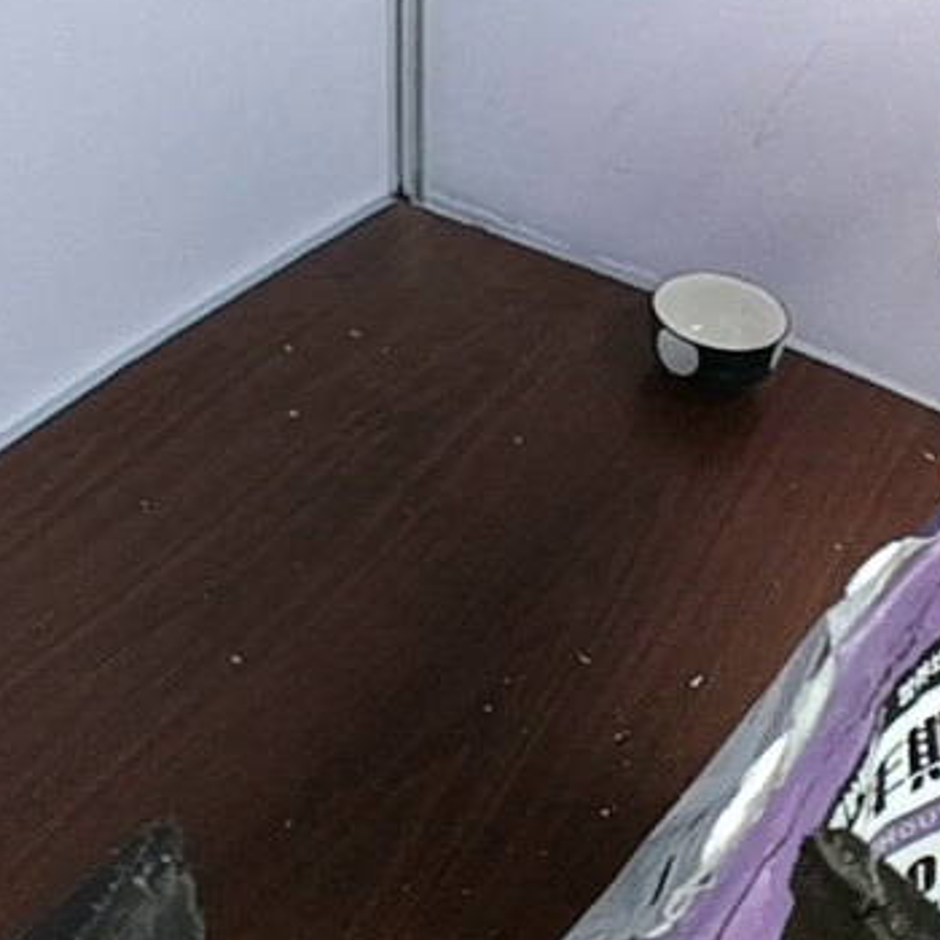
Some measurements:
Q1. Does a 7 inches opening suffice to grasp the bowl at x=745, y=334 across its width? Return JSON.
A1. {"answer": true}

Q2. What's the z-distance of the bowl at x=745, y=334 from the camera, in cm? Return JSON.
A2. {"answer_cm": 71.9}

